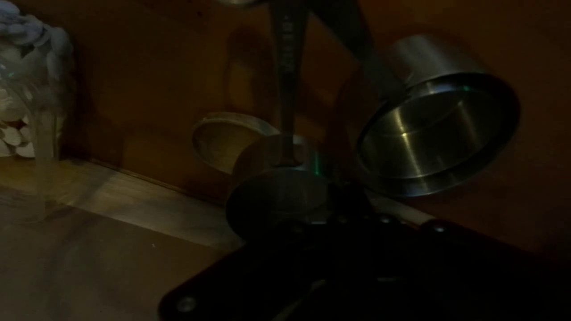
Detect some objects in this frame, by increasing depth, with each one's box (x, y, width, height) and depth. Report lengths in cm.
- white pebble: [0, 46, 21, 17]; 17.3 cm
- white pebble: [8, 24, 18, 12]; 17.6 cm
- white pebble: [46, 50, 17, 31]; 18.7 cm
- white pebble: [50, 27, 23, 29]; 19.0 cm
- white pebble: [0, 97, 25, 25]; 19.1 cm
- clear container: [0, 43, 75, 179]; 19.4 cm
- white pebble: [56, 115, 10, 18]; 21.0 cm
- white pebble: [0, 127, 23, 19]; 21.5 cm
- white pebble: [20, 126, 12, 16]; 21.7 cm
- white pebble: [0, 140, 13, 17]; 22.4 cm
- white pebble: [16, 142, 19, 16]; 22.5 cm

